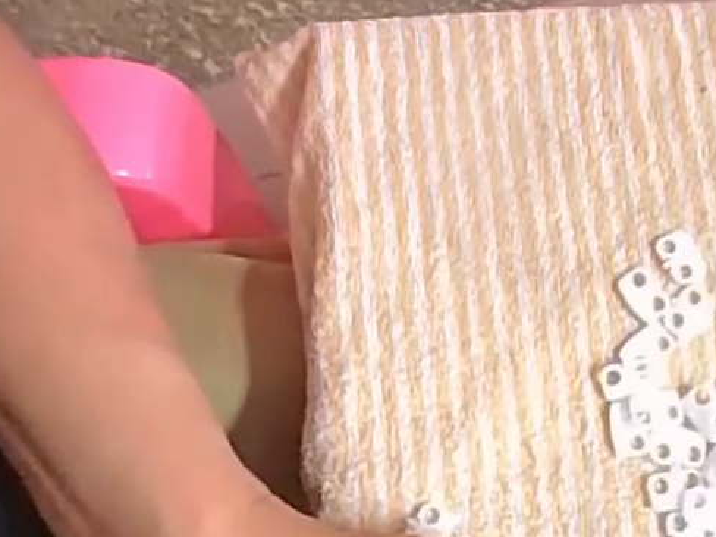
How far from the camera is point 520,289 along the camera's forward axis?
0.328m

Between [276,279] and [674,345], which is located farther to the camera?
[276,279]

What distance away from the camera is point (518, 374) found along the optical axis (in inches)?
12.63

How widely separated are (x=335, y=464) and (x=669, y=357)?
0.116 metres

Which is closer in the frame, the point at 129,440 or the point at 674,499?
the point at 129,440

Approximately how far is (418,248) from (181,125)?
0.366ft

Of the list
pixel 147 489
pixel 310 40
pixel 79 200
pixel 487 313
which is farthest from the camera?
pixel 310 40

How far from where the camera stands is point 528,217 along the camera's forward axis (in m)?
0.335

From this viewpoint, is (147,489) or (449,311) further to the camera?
(449,311)

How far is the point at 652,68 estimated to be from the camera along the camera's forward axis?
1.135 ft

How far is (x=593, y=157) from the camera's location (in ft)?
1.110

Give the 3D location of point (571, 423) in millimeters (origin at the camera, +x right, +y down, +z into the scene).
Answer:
(70, 51, 314)

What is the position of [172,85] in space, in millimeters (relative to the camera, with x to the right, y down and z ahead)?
(-68, -68, 371)

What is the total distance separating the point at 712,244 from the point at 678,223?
14 mm

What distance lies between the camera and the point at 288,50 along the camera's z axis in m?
0.373

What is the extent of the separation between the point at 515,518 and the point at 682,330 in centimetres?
8.4

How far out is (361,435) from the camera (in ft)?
1.048

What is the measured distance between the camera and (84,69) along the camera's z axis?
36.6cm

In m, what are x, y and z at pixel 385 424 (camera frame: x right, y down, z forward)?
(0.009, 0.051, 0.320)

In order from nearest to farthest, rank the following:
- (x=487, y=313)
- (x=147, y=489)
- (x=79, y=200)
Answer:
(x=147, y=489), (x=79, y=200), (x=487, y=313)

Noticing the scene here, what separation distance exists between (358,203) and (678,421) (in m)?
0.132

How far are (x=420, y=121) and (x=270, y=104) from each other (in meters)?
0.065

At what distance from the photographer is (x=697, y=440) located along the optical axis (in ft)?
1.005
